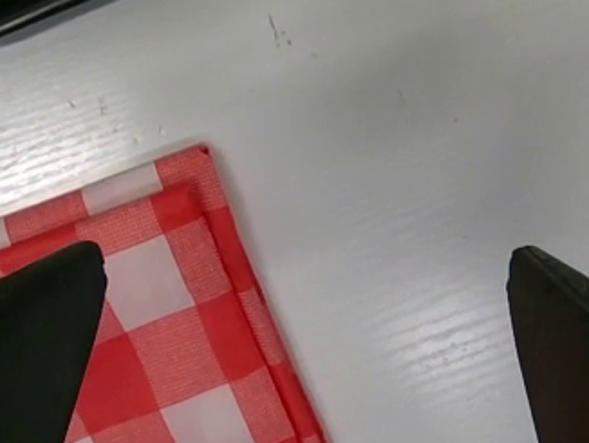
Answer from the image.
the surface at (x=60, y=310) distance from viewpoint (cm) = 13.3
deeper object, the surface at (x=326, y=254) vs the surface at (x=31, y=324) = surface at (x=326, y=254)
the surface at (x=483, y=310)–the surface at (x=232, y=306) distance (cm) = 10.4
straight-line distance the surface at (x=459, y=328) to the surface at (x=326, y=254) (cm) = 6.5
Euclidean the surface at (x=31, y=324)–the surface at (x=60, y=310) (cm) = 1.2
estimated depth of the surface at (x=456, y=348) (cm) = 29.4
